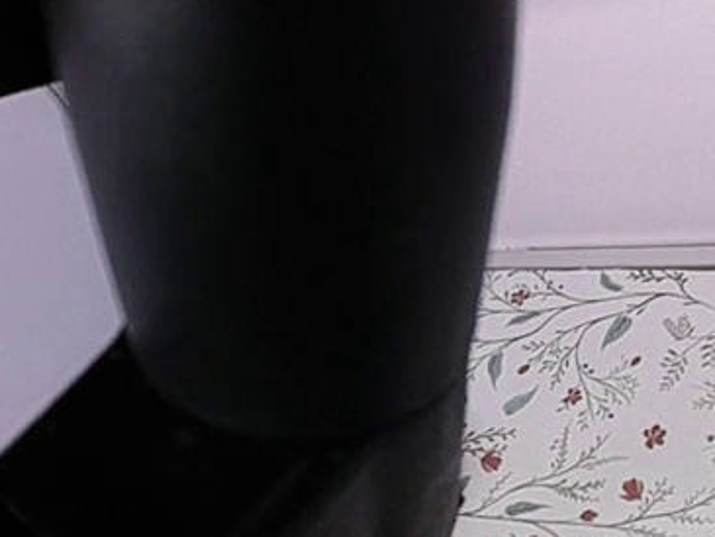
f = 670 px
[request] If I drew a straight line from the surface at column 688, row 459 to the surface at column 655, row 357, how long would it be? (in millimetres)
[reply] 84 millimetres
[request] Give the depth of the surface at column 490, row 496 relative to the camera. (in millimetres)
[reply] 446 millimetres
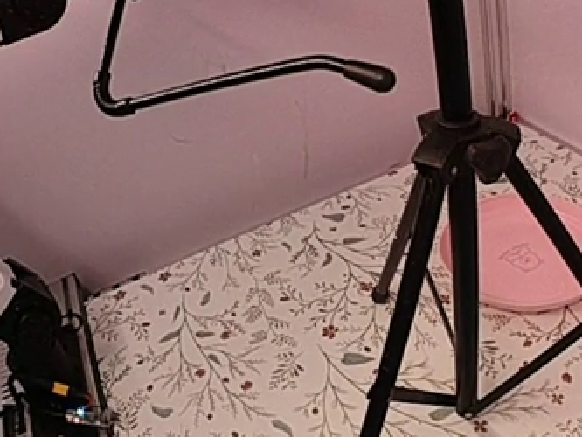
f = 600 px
[request] If I drew a straight line from the surface at column 313, row 13 to the surface at column 128, row 201, how long would it be? (in millimetres)
[reply] 361 millimetres
[request] Give the depth of the surface at column 313, row 13 relative to the camera. (in millimetres)
[reply] 776 millimetres
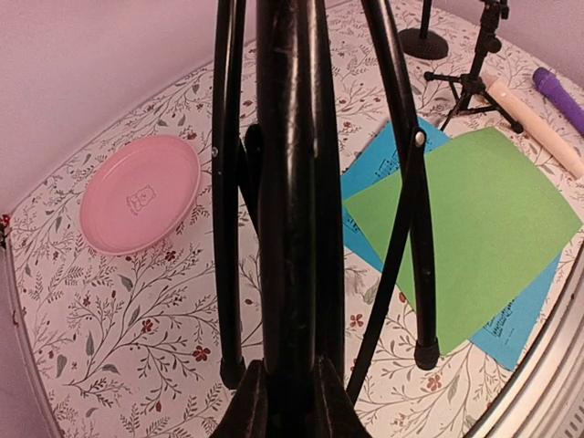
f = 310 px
[request] If I drew a straight line from the surface at column 396, row 98 to the surface at column 139, row 212, how long would it be? (in millimetres)
[reply] 386 millimetres
[request] Give the depth of the surface at column 258, row 306 relative to the camera. (in millimetres)
[reply] 317 millimetres
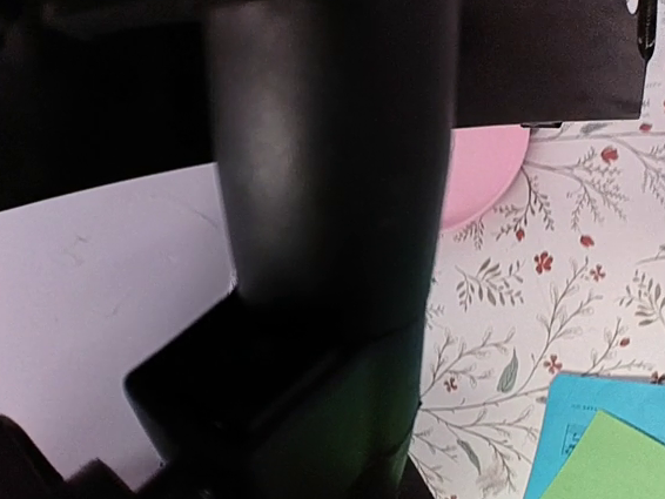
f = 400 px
[request] If I drew a straight line from the surface at column 47, row 426 to the surface at column 220, row 270, how long would it be? (in millimetres)
[reply] 365 millimetres
[request] Give the depth of the surface at column 47, row 426 relative to the camera. (in millimetres)
[reply] 426 millimetres
